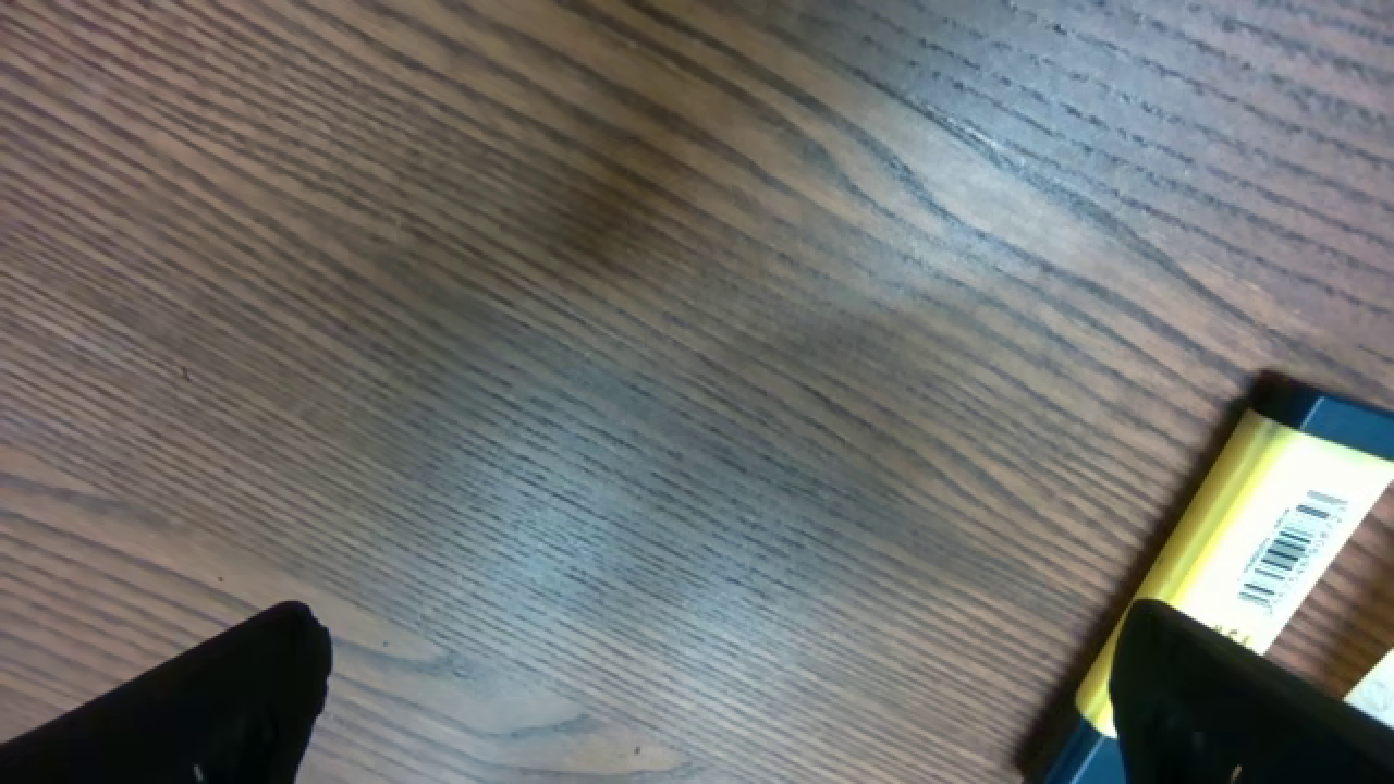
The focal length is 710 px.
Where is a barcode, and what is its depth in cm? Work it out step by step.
Location: (1275, 569)
Edges: (1252, 601), (1328, 495)
Size in the image = √((1328 − 1252)² + (601 − 495)²) = 130 px
Physical size ≈ 2.5 cm
Distance from the camera = focal length × physical size ÷ size in the image = 710 × 2.5 ÷ 130 = 13.7 cm
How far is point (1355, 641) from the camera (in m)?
0.156
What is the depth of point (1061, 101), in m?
0.125
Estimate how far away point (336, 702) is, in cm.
19.2
